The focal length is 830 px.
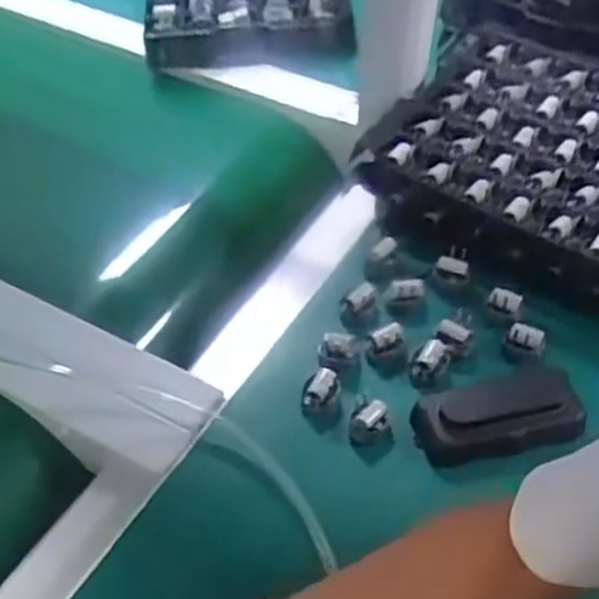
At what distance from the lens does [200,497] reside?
1.724ft

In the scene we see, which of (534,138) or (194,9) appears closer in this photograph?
(534,138)

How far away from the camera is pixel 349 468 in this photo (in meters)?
0.542

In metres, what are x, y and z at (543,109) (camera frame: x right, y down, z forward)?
(0.193, -0.145, 0.715)

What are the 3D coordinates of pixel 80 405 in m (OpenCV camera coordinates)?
(-0.153, 0.074, 0.569)

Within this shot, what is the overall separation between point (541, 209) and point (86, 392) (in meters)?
0.353

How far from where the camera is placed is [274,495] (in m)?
0.524

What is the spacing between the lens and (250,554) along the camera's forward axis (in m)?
0.508

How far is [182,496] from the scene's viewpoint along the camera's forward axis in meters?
0.526

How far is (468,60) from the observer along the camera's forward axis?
74.6 cm

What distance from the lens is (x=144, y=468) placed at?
1.771 ft

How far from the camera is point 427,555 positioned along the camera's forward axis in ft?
1.387

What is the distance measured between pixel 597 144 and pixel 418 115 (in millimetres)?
137

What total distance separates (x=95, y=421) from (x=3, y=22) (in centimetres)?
49.9

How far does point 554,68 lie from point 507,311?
24.2 cm

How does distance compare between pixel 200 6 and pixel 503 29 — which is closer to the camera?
pixel 503 29

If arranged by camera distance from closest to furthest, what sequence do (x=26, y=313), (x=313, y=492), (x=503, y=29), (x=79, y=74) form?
(x=313, y=492) → (x=26, y=313) → (x=503, y=29) → (x=79, y=74)

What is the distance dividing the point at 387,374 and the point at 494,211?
15.1cm

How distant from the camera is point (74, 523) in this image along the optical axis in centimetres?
53.8

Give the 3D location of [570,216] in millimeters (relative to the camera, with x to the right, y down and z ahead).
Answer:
(193, -55, 630)

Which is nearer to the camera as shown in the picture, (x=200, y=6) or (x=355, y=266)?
(x=355, y=266)

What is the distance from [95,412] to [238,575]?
0.502 ft

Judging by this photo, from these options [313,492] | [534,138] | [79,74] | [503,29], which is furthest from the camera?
[79,74]
